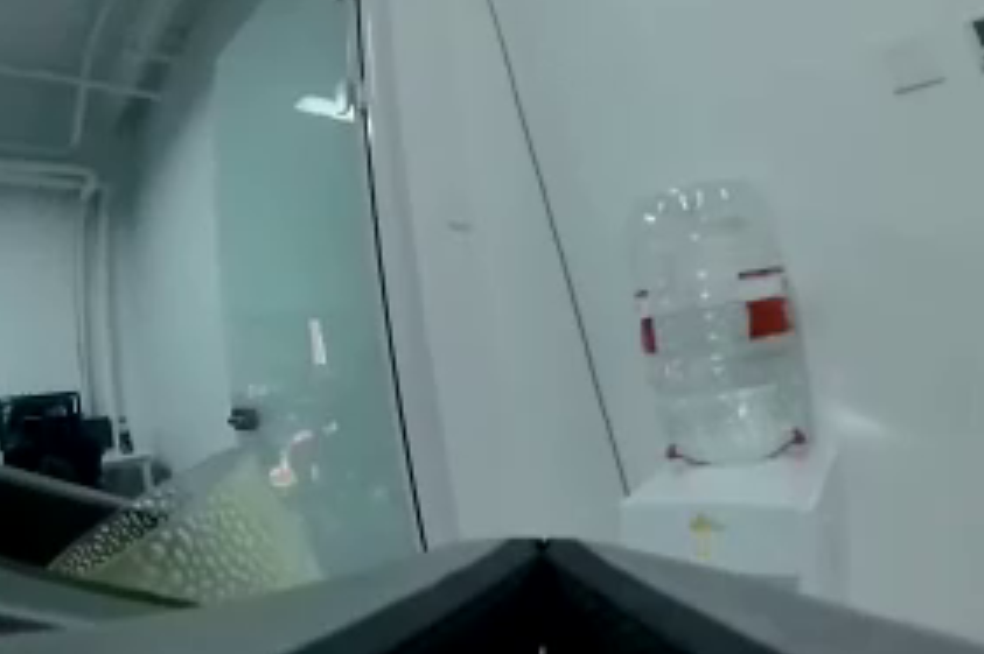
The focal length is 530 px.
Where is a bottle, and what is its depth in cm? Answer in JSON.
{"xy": [719, 330], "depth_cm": 77.2}
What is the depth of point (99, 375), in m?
3.18
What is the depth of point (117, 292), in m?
3.37
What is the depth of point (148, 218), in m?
2.99
